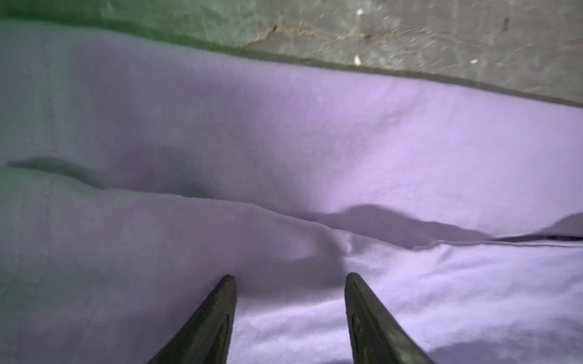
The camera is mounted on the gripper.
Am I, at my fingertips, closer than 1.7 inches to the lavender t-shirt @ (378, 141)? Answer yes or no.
no
